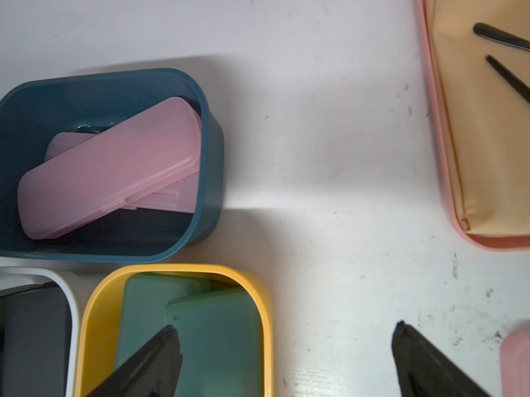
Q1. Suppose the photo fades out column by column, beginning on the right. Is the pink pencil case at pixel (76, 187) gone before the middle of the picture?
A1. No.

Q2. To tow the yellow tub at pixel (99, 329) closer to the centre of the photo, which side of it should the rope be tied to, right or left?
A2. Right.

